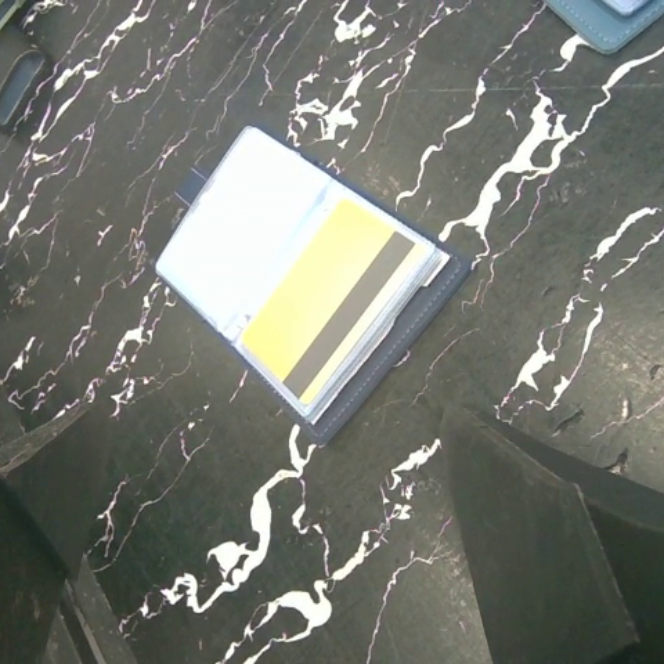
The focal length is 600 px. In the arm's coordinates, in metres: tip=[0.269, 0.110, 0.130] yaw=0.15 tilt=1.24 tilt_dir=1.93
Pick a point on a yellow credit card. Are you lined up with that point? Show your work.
Yellow credit card: at (323, 305)
Spot straight below the gripper: (427, 458)
Gap right in the image ~ -0.039 m
Gap up in the image ~ 0.072 m
Image right, in the arm's axes = (cos(yaw), sin(yaw)) = (cos(0.15), sin(0.15)) = (0.989, 0.149)
Image up, in the arm's axes = (-sin(yaw), cos(yaw)) = (-0.149, 0.989)
Move = gap right * image right + gap up * image up = -0.039 * (0.989, 0.149) + 0.072 * (-0.149, 0.989) = (-0.049, 0.065) m
Goal = tip + move = (0.269, 0.110) + (-0.049, 0.065) = (0.220, 0.175) m
Length of the move = sqrt((-0.049)**2 + 0.065**2) = 0.081 m
Lined up (within 0.02 m)? 0.081 >= 0.02, so no
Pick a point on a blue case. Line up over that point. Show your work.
Blue case: at (609, 28)
Spot straight below the gripper: (427, 458)
Gap right in the image ~ 0.095 m
Gap up in the image ~ 0.165 m
Image right, in the arm's axes = (cos(yaw), sin(yaw)) = (cos(0.15), sin(0.15)) = (0.989, 0.149)
Image up, in the arm's axes = (-sin(yaw), cos(yaw)) = (-0.149, 0.989)
Move = gap right * image right + gap up * image up = 0.095 * (0.989, 0.149) + 0.165 * (-0.149, 0.989) = (0.069, 0.177) m
Goal = tip + move = (0.269, 0.110) + (0.069, 0.177) = (0.338, 0.287) m
Length of the move = sqrt(0.069**2 + 0.177**2) = 0.190 m
Lined up to begin with (within 0.02 m)? 0.190 >= 0.02, so no
